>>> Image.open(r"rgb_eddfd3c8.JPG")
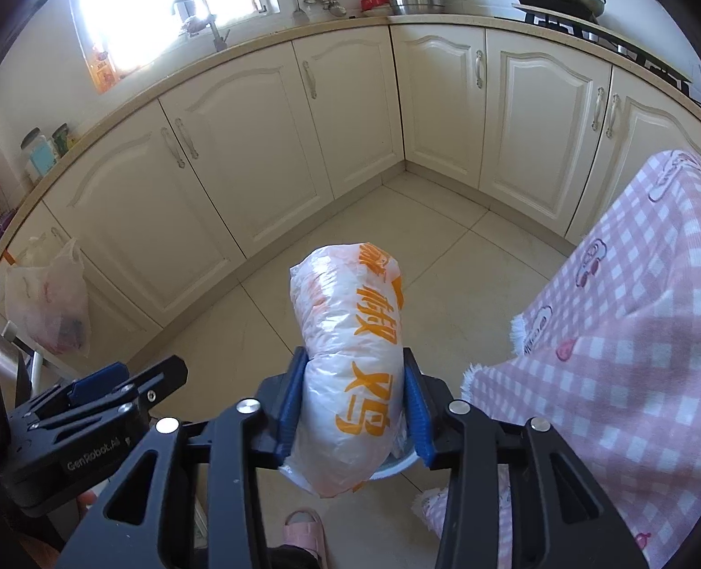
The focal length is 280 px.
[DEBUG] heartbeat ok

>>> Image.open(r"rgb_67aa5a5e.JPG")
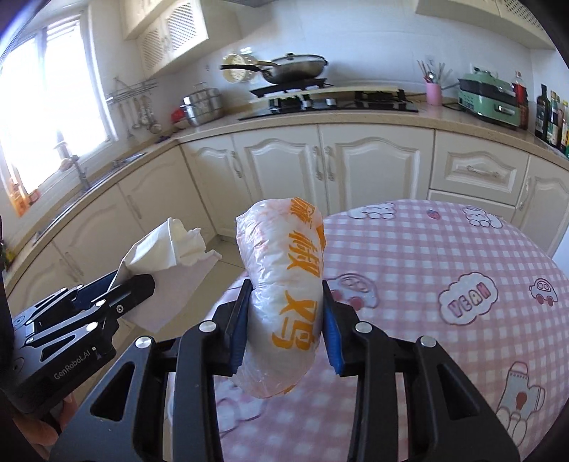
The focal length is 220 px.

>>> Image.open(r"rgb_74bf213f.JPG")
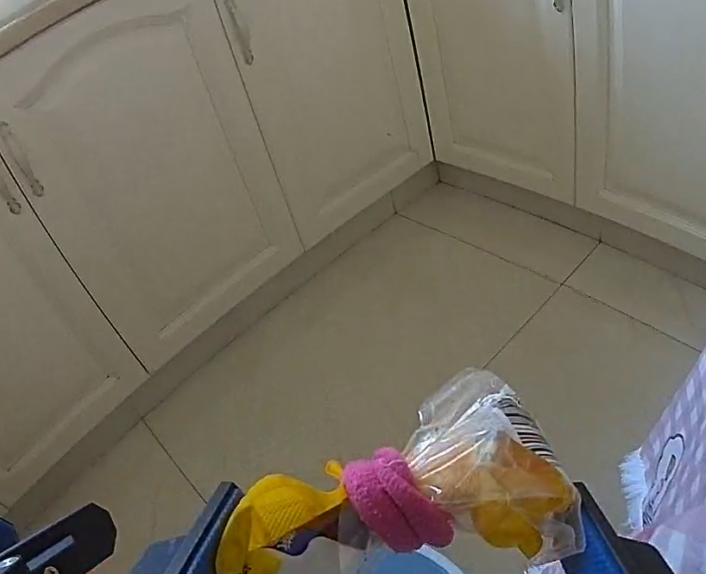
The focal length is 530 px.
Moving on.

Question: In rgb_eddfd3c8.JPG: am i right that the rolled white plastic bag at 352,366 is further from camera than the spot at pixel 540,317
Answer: No.

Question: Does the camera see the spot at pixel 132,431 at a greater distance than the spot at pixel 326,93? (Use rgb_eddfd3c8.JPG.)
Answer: No.

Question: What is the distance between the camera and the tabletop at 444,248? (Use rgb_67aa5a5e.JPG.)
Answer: 9.5 inches.

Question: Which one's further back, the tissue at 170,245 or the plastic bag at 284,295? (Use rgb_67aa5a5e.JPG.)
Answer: The tissue.

